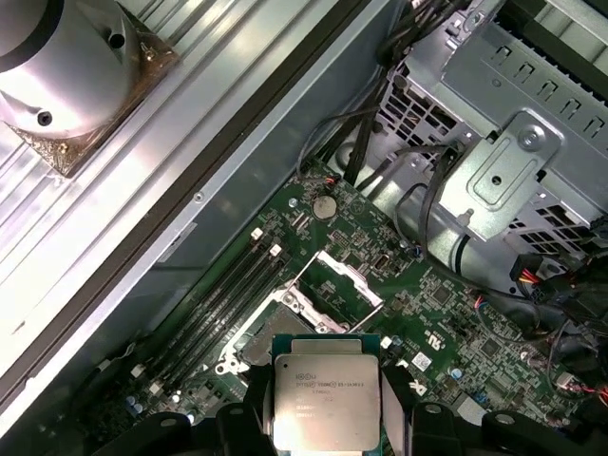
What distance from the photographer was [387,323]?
0.315m

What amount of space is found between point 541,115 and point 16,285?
46.1 centimetres

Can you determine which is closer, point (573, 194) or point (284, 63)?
point (284, 63)

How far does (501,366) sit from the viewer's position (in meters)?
0.309

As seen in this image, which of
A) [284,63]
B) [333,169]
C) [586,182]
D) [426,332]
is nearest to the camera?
[284,63]

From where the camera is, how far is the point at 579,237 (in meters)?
0.258

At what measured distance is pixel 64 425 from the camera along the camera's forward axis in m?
0.266

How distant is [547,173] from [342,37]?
16.3 cm

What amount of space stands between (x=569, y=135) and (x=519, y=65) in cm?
5.7

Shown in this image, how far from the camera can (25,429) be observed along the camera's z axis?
0.231m

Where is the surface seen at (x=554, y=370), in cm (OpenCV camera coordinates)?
(20.7, 11.4, 30.8)

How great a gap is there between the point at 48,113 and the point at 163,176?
0.351 feet

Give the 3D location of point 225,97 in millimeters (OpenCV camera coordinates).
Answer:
(-76, -131, 361)

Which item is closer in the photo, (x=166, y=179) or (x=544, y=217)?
(x=544, y=217)

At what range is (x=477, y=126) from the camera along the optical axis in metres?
0.246

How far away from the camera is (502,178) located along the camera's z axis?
24.1cm

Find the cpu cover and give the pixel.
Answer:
[344, 281]

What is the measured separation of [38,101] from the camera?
30.7 cm
